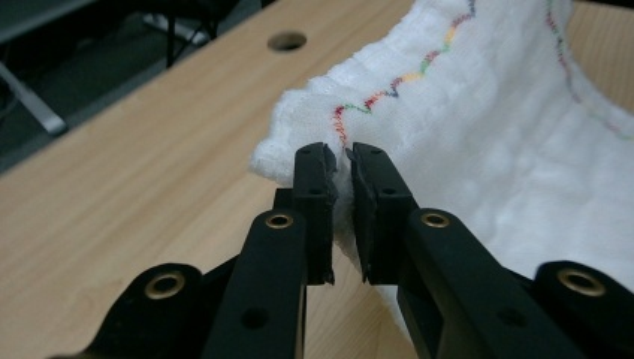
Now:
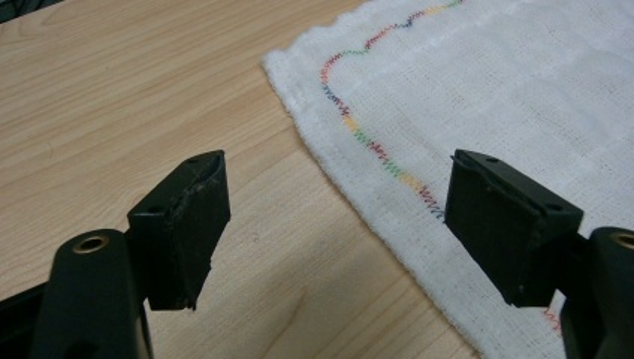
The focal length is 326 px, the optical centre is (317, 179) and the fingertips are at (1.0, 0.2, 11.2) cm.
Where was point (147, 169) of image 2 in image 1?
[84, 272]
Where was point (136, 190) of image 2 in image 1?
[79, 288]
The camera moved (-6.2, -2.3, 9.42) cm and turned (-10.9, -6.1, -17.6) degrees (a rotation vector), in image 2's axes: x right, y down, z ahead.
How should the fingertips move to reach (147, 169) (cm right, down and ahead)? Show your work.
Match in image 1: (84, 272)
Lens distortion: small
Corrected for the turn = (84, 272) rotated by (10.9, 6.1, 17.6) degrees = (129, 142)
Shift in y = 142 - 169 = -27 px
Pixels from centre = 142 - 179 = -37 px
Depth = (focal length * move down - pixels from centre * move ahead) / shift = (326 * (-2.3) - (-37) * 9.42) / (-27) = (-749.8 - (-348.54)) / (-27) = -401.26 / (-27) = 14.9 cm
Right of the camera = (x - centre x) * depth / focal length = (147 - 317) * 14.9 / 326 = -7.8 cm
Down from the camera = (y - centre y) * depth / focal length = (169 - 179) * 14.9 / 326 = -0.5 cm
Offset = (right, down, depth) - fingertips = (-7.8, -0.5, 14.9) - (1.0, 0.2, 11.2) = (-8.8, -0.7, 3.7) cm
Would closing now pinch that exact spot? no
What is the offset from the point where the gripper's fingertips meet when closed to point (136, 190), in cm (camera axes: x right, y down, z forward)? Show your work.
Match in image 1: (79, 288)
Lens distortion: small
Corrected for the turn = (79, 288) rotated by (10.9, 6.1, 17.6) degrees = (122, 154)
Shift in y = 154 - 190 = -36 px
Pixels from centre = 154 - 179 = -25 px
Depth = (focal length * move down - pixels from centre * move ahead) / shift = (326 * (-2.3) - (-25) * 9.42) / (-36) = (-749.8 - (-235.5)) / (-36) = -514.3 / (-36) = 14.3 cm
Right of the camera = (x - centre x) * depth / focal length = (136 - 317) * 14.3 / 326 = -7.9 cm
Down from the camera = (y - centre y) * depth / focal length = (190 - 179) * 14.3 / 326 = 0.5 cm
Offset = (right, down, depth) - fingertips = (-7.9, 0.5, 14.3) - (1.0, 0.2, 11.2) = (-8.9, 0.3, 3.1) cm
Would closing now pinch that exact spot? no
